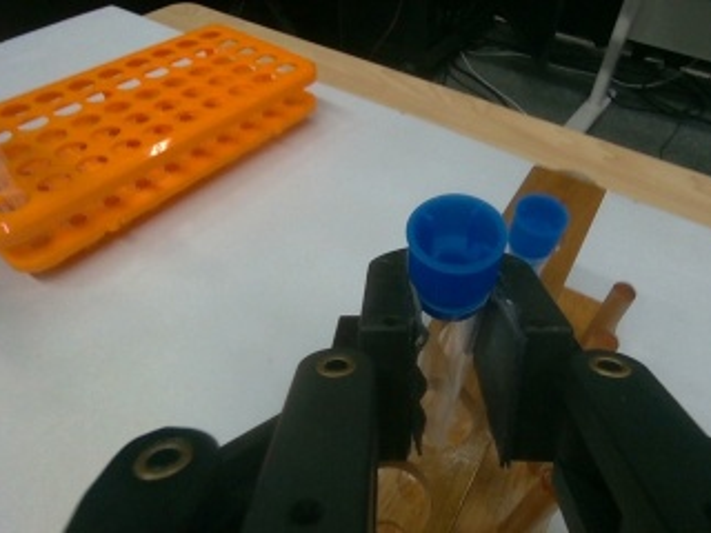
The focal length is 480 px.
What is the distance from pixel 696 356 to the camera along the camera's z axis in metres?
0.24

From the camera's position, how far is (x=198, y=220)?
32.9 cm

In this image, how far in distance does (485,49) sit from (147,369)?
6.567 feet

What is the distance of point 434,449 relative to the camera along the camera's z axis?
12.2 cm

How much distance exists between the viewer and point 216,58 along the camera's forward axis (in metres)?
0.38

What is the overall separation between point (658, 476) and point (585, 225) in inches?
6.55

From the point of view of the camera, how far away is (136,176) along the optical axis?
0.983 ft

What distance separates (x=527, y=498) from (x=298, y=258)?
19.3 cm

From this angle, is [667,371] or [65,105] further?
[65,105]

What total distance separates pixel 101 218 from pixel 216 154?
0.09 m

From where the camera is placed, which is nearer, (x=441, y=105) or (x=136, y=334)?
(x=136, y=334)

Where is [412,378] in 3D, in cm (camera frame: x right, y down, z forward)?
(0.9, 1.8, 7.7)

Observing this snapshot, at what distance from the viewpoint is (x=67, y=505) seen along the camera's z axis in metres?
0.21

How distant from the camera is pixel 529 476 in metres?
0.19

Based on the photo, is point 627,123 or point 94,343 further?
point 627,123

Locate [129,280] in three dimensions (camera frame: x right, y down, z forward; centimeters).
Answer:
(-13.2, 0.8, 29.5)

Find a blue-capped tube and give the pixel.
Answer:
[454,260]

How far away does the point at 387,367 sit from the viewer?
76 millimetres
